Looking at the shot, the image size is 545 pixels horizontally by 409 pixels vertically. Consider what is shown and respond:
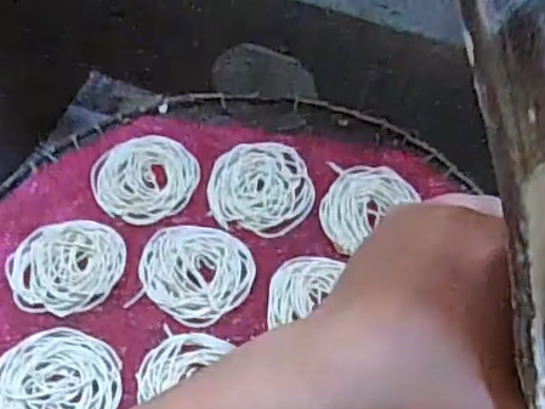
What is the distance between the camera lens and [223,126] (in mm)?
546

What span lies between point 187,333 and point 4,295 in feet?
0.39

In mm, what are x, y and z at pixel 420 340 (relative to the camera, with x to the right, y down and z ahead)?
(50, 46, 240)

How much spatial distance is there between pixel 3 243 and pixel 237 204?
15.8 cm

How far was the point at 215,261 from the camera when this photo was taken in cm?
47.2

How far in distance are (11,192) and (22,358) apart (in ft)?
0.42

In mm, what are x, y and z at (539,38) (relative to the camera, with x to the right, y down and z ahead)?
(67, -41, 185)

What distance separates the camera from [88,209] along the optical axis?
489mm

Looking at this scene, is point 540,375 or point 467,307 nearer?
point 540,375

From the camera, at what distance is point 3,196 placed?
492 millimetres

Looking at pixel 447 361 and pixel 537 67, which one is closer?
pixel 537 67

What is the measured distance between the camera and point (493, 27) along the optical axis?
17.5cm

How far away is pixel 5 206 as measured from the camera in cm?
48.6

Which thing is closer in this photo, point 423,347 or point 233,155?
point 423,347

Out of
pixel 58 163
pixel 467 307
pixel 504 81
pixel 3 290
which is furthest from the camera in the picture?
pixel 58 163

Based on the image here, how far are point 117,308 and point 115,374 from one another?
46mm

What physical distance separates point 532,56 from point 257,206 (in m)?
0.33

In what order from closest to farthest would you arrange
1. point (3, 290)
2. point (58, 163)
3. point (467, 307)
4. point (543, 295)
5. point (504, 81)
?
point (504, 81), point (543, 295), point (467, 307), point (3, 290), point (58, 163)

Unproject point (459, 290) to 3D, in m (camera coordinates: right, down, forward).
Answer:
(0.061, 0.028, 0.236)

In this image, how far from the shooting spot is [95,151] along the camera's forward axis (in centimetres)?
52.6

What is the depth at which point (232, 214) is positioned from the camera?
0.50m

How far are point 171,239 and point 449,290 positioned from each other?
10.76 inches

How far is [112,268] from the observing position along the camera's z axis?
18.29 inches
